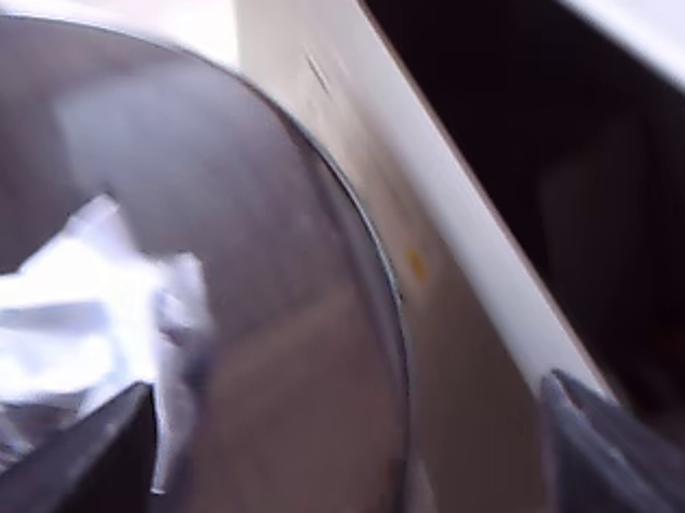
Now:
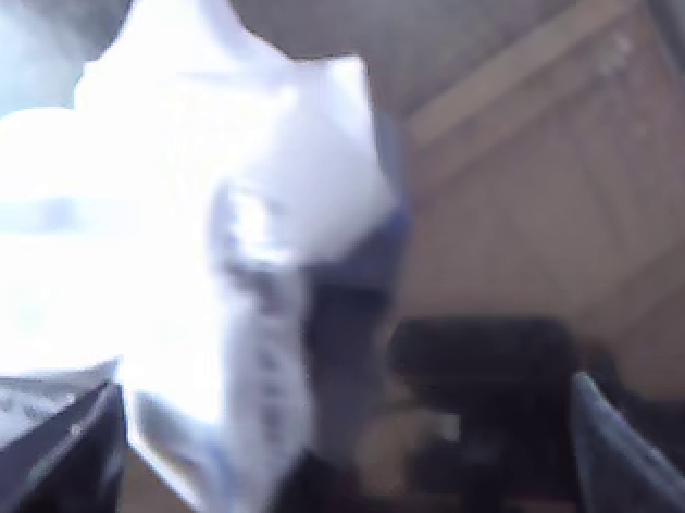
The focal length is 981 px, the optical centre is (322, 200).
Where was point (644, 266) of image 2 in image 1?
[305, 304]
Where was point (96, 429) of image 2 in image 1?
on the gripper
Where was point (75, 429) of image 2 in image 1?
on the gripper
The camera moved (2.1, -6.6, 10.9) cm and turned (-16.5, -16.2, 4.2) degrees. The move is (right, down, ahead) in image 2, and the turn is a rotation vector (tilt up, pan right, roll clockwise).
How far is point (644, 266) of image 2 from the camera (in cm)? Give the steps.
Same point in image 1: (305, 304)
Lens distortion: small
Corrected for the turn = (305, 304) rotated by (16.5, 16.2, -4.2) degrees = (589, 6)
Disparity in y = 6 − 266 = -260 px
Pixels from centre = 6 − 200 = -194 px
Depth = (focal length × move down − pixels from centre × move ahead) ÷ disparity = (981 × (-6.6) − (-194) × 10.9) ÷ (-260) = (-6474.6 − (-2114.6)) ÷ (-260) = -4360 ÷ (-260) = 16.8 cm
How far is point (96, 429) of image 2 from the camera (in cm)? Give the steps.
Same point in image 1: it moves with the camera, so can't triangulate
Depth by eye ≈ 11.7 cm
